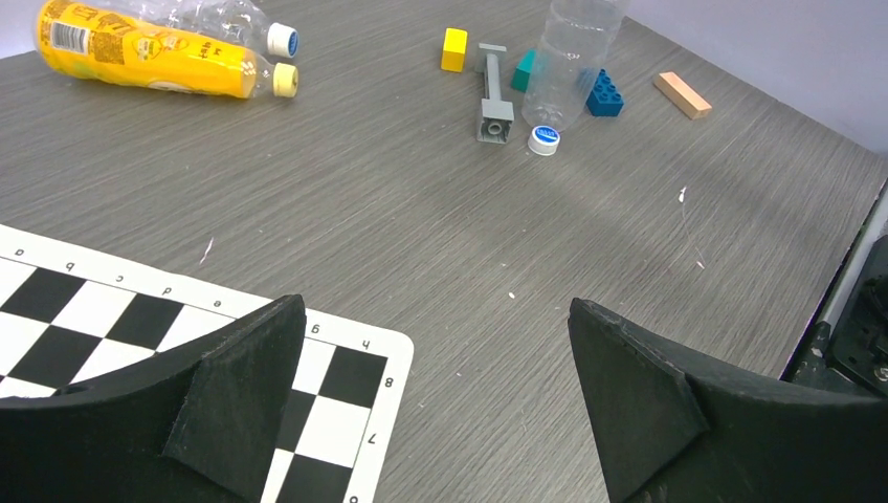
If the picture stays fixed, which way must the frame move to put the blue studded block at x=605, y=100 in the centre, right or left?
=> right
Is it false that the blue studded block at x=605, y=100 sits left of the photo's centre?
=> yes
